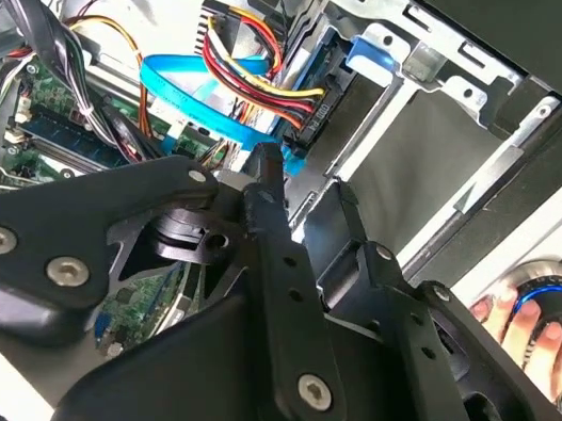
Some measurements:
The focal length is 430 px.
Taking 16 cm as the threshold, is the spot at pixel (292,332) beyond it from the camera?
no
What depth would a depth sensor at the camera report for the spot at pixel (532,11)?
around 12.4 cm
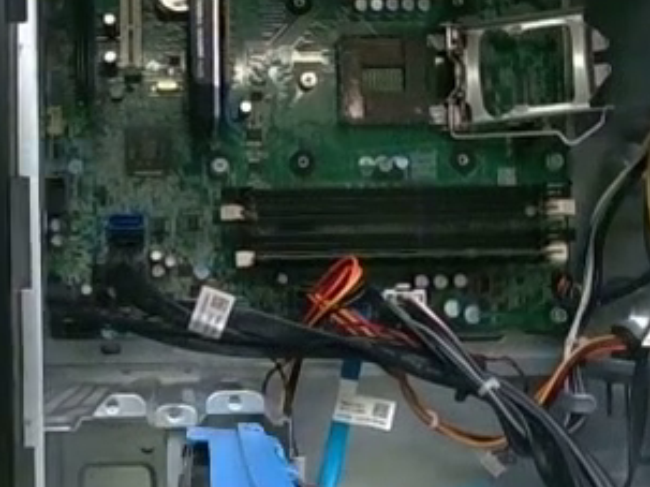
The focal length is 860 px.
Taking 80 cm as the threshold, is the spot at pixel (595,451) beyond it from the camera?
no
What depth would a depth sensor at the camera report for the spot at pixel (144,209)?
around 38.7 cm
